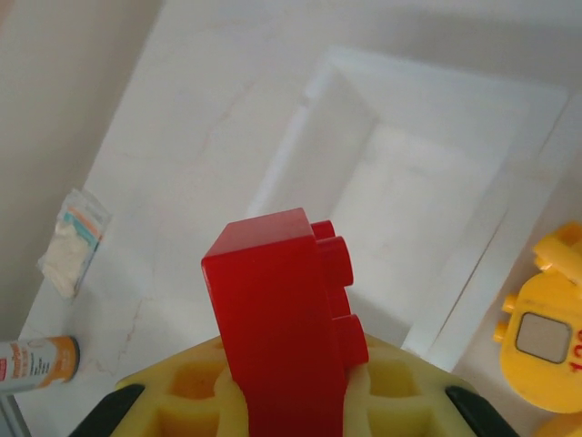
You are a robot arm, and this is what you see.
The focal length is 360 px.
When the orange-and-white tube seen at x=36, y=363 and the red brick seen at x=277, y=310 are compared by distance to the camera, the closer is the red brick.
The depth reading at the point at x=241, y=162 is 33 centimeters.
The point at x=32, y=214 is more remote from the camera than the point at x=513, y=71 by 29 centimeters.
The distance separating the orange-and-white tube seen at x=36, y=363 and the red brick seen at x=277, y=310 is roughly 42 centimeters.
